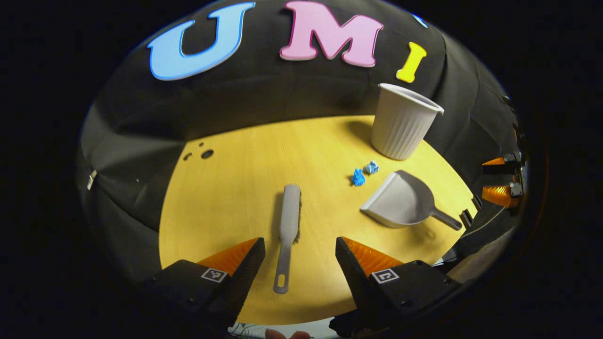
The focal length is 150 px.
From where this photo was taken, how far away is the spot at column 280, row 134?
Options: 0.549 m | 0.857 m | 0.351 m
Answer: 0.549 m
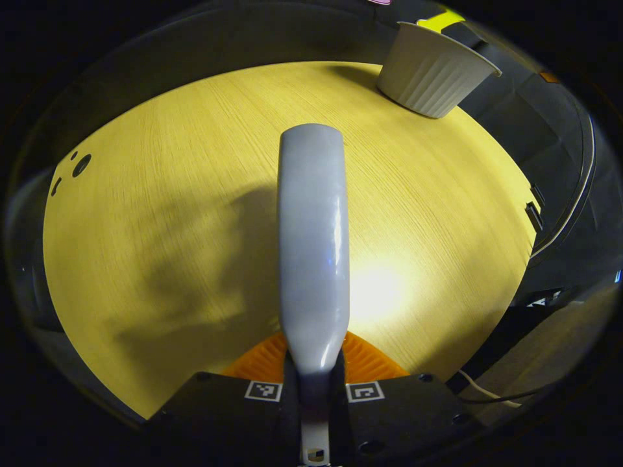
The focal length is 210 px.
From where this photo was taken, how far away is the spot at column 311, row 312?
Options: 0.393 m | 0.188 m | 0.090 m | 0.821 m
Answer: 0.090 m
